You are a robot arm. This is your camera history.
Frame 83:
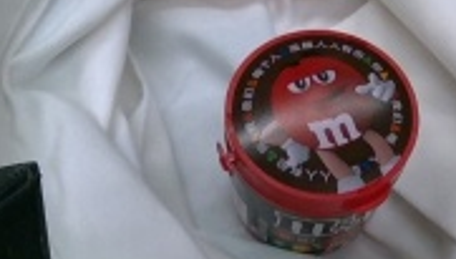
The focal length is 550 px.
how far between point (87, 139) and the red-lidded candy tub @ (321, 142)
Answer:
Approximately 8.9 cm
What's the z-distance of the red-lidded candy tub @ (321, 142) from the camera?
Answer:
Approximately 17.1 cm
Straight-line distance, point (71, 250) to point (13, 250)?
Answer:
Approximately 10.5 cm
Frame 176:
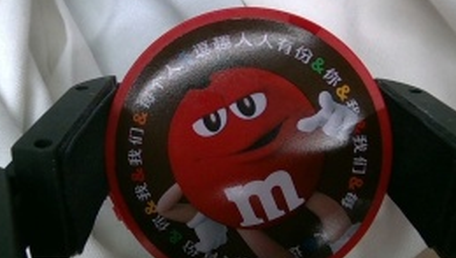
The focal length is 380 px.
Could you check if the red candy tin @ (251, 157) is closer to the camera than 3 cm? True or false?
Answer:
False
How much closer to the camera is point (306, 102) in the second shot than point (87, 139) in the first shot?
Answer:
13.4 cm
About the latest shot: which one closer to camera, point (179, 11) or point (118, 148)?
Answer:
Point (118, 148)
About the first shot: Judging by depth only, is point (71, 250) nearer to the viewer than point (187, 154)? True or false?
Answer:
True
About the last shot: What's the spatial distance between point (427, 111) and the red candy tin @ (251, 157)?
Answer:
Approximately 4.0 cm
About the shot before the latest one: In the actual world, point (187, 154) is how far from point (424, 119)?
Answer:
Approximately 11.2 cm
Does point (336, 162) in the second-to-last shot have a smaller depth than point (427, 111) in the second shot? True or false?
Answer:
False
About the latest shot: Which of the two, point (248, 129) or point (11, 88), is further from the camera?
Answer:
Point (11, 88)
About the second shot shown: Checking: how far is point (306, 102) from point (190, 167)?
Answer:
Approximately 2.6 cm
